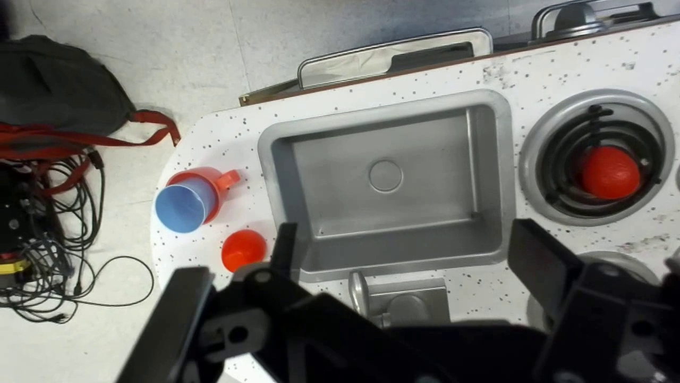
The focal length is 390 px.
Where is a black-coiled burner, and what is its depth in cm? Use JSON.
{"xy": [586, 133], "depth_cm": 35.1}
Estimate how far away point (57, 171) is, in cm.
106.2
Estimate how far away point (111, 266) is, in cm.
115.6
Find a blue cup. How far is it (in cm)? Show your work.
Position in the image: (187, 198)
Endpoints: (178, 182), (195, 229)
Size in pixels = sqrt((195 - 178)^2 + (229 - 182)^2) = 50 px
Real size ≈ 4.6 cm
Distance from the camera = focal length * real size / size in pixels = 390 * 4.6 / 50 = 35.9 cm
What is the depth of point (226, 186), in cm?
38.6
